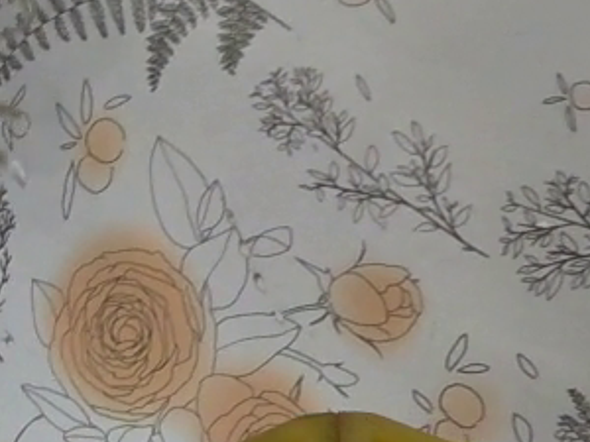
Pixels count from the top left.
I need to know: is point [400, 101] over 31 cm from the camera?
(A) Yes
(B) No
B

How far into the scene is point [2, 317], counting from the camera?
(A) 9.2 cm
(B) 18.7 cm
B

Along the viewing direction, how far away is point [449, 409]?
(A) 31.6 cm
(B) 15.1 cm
B

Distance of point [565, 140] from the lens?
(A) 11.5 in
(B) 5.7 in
B

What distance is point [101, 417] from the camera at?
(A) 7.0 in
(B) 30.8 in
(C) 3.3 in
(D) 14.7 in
A

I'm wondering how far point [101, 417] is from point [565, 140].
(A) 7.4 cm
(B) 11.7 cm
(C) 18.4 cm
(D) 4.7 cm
B

